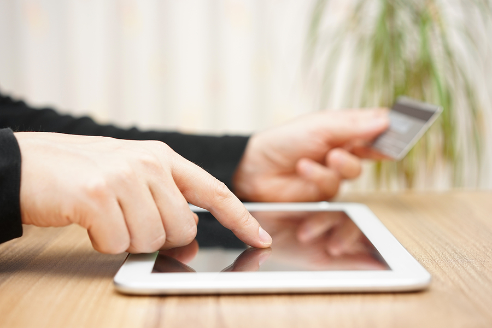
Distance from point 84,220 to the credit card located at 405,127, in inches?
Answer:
10 inches.
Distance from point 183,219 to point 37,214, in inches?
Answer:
3 inches.
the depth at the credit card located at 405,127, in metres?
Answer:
0.41 metres.
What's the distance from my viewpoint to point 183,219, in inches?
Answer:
11 inches.
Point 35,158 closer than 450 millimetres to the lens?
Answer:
Yes.
